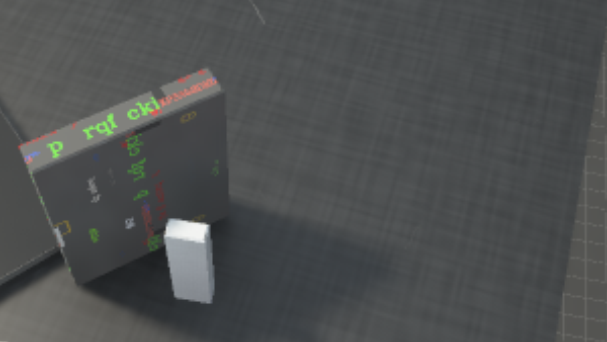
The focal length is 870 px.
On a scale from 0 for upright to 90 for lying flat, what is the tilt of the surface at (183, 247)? 1°
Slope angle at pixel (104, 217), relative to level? 90°
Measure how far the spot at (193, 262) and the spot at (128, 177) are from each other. 4.0 cm
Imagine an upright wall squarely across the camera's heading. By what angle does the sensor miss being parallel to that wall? 58°
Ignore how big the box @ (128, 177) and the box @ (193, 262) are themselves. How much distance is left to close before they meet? 1.8 cm
